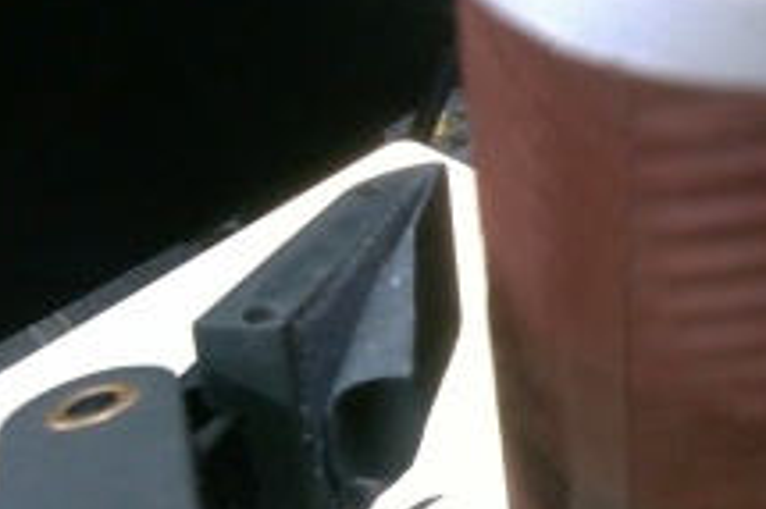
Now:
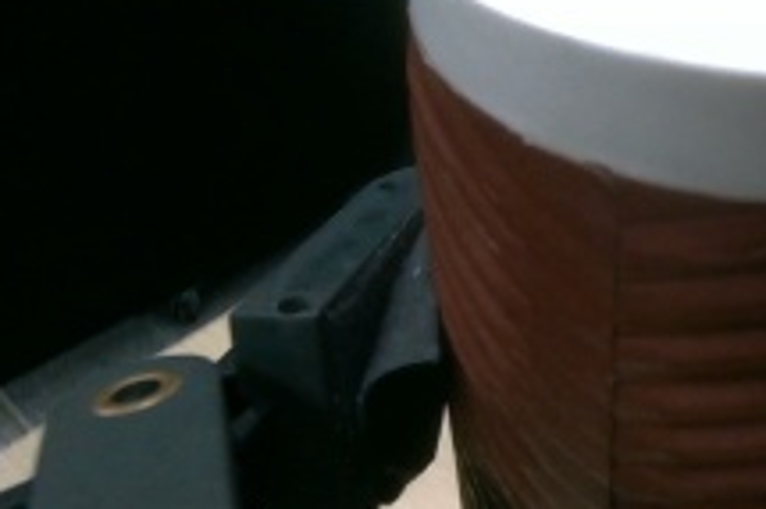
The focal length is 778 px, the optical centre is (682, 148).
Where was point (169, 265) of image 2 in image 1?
[205, 186]
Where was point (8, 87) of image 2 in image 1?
[36, 3]
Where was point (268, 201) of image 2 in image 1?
[299, 124]
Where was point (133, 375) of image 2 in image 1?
on the gripper
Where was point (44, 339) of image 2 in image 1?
[89, 255]
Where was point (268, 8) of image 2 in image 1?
out of view
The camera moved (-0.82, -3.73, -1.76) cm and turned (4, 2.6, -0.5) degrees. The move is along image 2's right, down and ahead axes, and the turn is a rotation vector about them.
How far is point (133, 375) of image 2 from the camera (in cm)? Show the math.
In image 1: it moves with the camera, so can't triangulate
Depth ≈ 6.4 cm
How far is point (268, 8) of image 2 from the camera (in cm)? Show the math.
In image 1: out of view, so can't triangulate
Depth ≈ 95.8 cm
